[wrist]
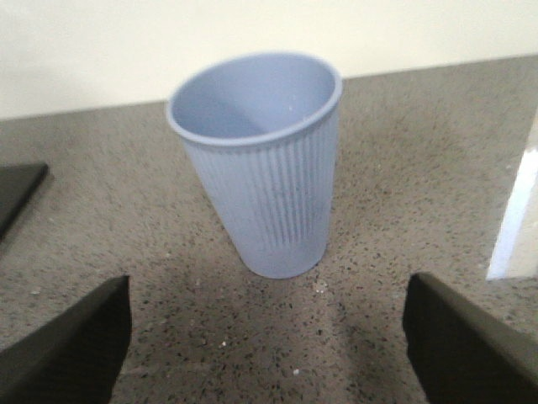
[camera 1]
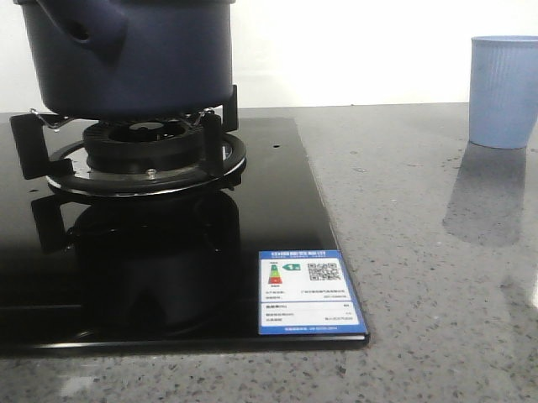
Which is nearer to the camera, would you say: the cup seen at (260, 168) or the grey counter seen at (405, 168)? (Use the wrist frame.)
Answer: Comparing the cup seen at (260, 168) with the grey counter seen at (405, 168), the nearer to the camera is the cup.
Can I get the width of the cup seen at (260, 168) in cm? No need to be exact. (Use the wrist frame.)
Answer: For the cup seen at (260, 168), the width is 7 cm.
